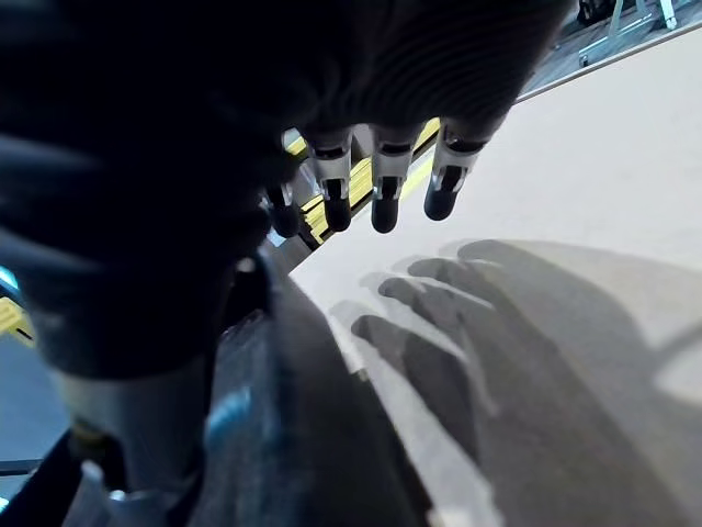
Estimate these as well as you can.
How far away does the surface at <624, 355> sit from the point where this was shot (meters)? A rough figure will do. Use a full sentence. From the lens, the surface at <624, 355> is about 0.08 meters away.
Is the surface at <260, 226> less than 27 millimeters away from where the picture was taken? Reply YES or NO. NO
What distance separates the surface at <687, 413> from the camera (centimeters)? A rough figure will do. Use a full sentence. From the lens, the surface at <687, 413> is about 6 centimeters away.
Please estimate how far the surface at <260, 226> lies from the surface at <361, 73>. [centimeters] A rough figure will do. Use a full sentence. The surface at <260, 226> and the surface at <361, 73> sit about 4 centimeters from each other.
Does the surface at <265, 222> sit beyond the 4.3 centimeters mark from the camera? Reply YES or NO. YES
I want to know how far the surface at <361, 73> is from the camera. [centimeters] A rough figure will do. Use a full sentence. In this image, the depth of the surface at <361, 73> is roughly 7 centimeters.
